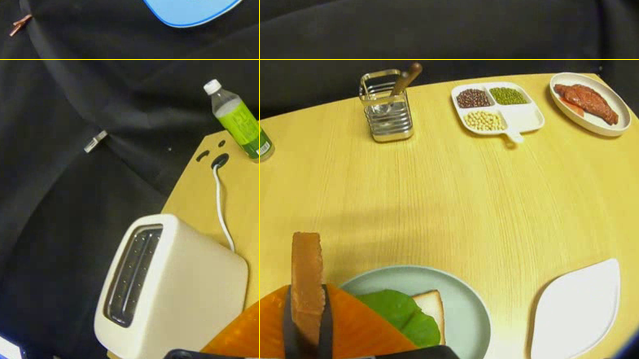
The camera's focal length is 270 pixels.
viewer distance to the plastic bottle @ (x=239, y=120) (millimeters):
491
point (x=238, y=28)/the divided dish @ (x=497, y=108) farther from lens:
point (x=238, y=28)
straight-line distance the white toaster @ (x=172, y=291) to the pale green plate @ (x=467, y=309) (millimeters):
309
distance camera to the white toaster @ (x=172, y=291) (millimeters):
213
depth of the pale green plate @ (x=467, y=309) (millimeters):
223
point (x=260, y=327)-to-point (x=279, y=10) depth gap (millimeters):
381
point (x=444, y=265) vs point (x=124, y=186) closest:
point (x=444, y=265)
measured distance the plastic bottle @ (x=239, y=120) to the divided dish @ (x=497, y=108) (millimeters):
492
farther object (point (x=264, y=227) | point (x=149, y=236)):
point (x=264, y=227)
